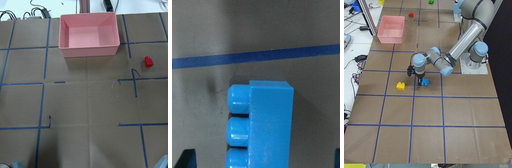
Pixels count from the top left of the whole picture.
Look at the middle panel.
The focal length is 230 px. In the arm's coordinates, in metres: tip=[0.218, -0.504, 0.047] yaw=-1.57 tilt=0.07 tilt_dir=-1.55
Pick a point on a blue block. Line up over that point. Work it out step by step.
Blue block: pixel (260, 134)
Where the gripper would land: (260, 133)
Offset right in the picture ≈ -0.001 m
Offset up in the picture ≈ -0.002 m
Picture right, in the arm's axes = (cos(yaw), sin(yaw)) = (cos(-1.57), sin(-1.57)) = (0.001, -1.000)
Picture up, in the arm's axes = (-sin(yaw), cos(yaw)) = (1.000, 0.001)
Move = offset right · picture right + offset up · picture up = -0.001 · (0.001, -1.000) + (-0.002) · (1.000, 0.001) = (-0.002, 0.001) m
Target = tip + move = (0.218, -0.504) + (-0.002, 0.001) = (0.216, -0.503) m
Length of the move = √((-0.002)² + 0.001²) = 0.002 m
Already lined up (within 0.02 m)? 0.002 < 0.02, so yes
